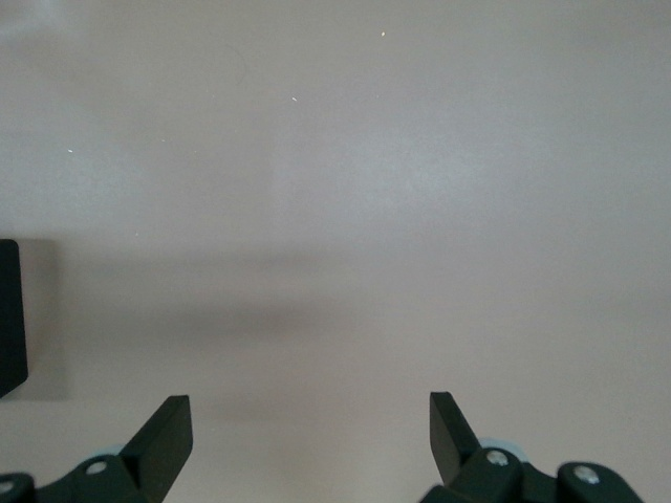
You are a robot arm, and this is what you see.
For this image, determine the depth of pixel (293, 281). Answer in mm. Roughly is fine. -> 609
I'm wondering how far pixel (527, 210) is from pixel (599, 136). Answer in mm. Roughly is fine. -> 143
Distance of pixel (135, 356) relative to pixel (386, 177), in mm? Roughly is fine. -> 472
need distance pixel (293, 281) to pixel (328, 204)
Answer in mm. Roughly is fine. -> 126
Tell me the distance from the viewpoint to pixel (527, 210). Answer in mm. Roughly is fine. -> 590
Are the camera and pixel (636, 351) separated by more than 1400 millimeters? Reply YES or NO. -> NO
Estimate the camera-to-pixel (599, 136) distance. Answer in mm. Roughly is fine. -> 576
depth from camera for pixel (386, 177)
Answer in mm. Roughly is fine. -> 589
